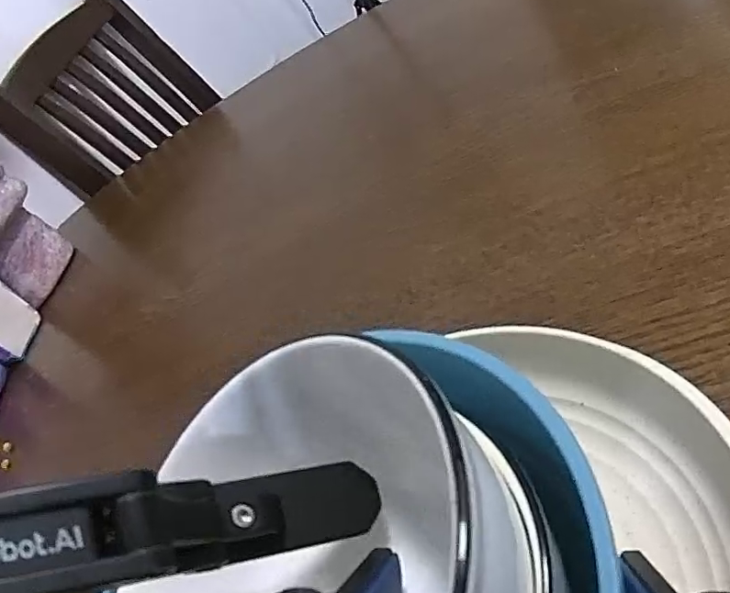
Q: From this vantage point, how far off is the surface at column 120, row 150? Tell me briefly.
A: Somewhere near 107.7cm.
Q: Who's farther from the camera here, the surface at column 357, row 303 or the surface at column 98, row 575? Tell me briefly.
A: Farther: the surface at column 357, row 303
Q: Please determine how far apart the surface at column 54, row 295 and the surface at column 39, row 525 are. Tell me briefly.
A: Around 69.3cm.
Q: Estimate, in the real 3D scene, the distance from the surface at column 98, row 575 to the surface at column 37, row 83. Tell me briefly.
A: Somewhere around 104.9cm.
